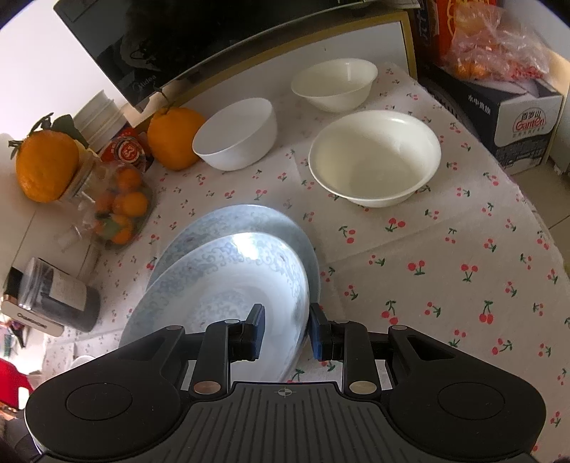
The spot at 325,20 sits twelve inches from the camera.
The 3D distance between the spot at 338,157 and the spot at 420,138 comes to three inches.
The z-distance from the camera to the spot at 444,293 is seven inches.
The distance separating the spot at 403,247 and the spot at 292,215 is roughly four inches.
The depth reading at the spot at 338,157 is nine inches.
